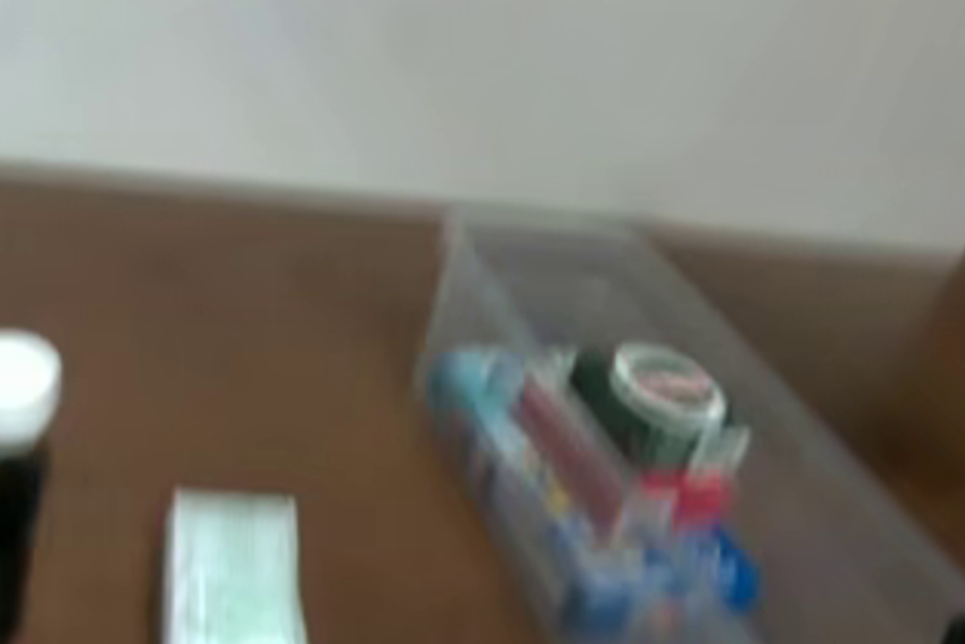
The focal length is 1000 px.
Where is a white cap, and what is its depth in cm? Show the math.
Pixel: (1, 378)
Endpoints: (4, 329), (4, 452)
Size in the image = 452 − 329 = 123 px
Real size ≈ 3.8 cm
Distance from the camera = focal length × real size ÷ size in the image = 1000 × 3.8 ÷ 123 = 30.9 cm
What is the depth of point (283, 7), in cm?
61.6
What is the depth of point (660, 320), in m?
0.523
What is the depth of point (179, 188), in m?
0.652
